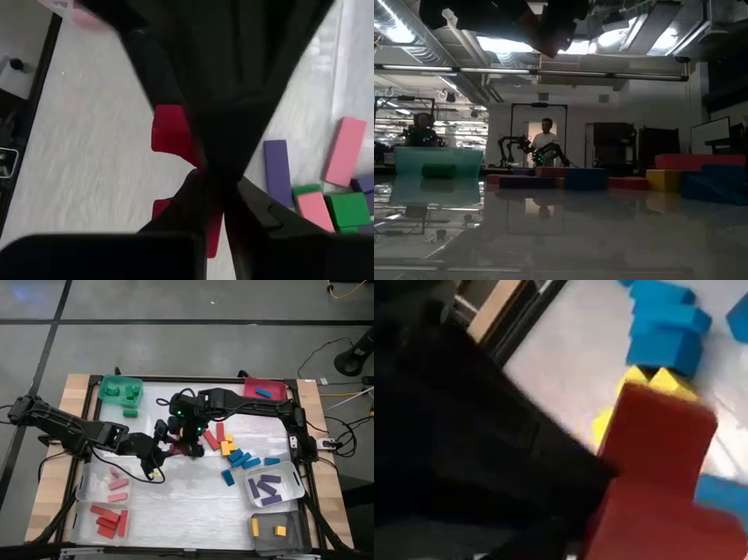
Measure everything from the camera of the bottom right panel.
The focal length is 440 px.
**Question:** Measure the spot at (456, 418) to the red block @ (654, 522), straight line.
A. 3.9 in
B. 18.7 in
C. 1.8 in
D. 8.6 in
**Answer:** C

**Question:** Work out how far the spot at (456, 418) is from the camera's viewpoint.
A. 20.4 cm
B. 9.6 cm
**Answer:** B

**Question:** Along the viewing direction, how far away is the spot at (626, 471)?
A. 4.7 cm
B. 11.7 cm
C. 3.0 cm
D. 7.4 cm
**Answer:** B

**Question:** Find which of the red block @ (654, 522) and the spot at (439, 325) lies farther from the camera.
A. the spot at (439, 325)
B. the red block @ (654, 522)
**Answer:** A

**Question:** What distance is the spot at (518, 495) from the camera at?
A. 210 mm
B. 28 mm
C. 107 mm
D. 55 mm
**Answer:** C

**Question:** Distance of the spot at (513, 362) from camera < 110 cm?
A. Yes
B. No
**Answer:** A

